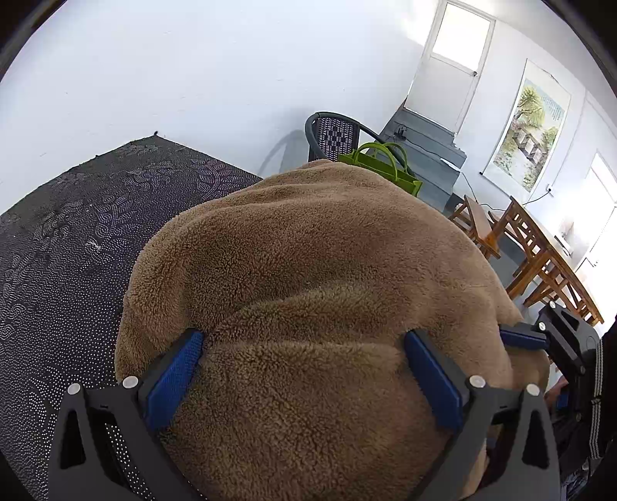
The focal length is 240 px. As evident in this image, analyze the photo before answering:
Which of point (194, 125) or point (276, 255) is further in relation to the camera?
point (194, 125)

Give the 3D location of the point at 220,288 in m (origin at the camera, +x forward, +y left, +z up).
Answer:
(0.099, 0.036, -0.013)

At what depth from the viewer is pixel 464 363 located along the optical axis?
0.271 ft

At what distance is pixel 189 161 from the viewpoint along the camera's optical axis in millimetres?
368

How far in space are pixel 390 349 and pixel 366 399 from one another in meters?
0.025

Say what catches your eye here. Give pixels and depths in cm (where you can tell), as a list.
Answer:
- green tote bag (386, 166)
- black dotted tablecloth (69, 251)
- brown fleece garment (309, 251): 10.8 cm
- wicker chair (334, 135): 106.1 cm

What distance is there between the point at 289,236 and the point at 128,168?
397 millimetres

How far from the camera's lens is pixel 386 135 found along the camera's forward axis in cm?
254.4

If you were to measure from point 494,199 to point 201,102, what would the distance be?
368.9 cm

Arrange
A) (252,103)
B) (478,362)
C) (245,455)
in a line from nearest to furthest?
(245,455)
(478,362)
(252,103)

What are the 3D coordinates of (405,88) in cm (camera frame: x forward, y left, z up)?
(193.1, -117.0, 192.7)

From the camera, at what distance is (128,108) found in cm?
32.1

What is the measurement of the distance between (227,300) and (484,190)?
3.711 meters

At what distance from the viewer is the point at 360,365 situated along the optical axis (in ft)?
0.270

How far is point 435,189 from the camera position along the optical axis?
2596 millimetres

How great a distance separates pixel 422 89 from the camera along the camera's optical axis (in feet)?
7.090

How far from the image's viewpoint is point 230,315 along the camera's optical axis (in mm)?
95

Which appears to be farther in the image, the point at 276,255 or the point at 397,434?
the point at 276,255
